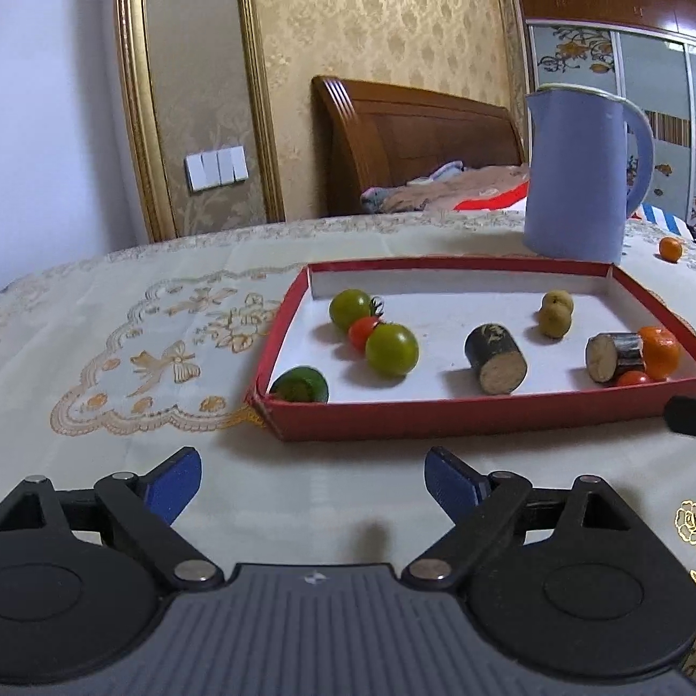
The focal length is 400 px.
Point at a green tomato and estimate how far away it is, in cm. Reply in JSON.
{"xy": [393, 346], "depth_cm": 25.0}
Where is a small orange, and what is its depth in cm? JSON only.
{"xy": [658, 361], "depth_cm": 20.9}
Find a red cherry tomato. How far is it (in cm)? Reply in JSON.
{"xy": [363, 327], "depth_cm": 27.9}
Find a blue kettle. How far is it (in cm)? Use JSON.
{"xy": [580, 204], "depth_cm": 38.9}
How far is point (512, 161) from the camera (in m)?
2.054
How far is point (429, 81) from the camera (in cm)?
149.0
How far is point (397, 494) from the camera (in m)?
0.183
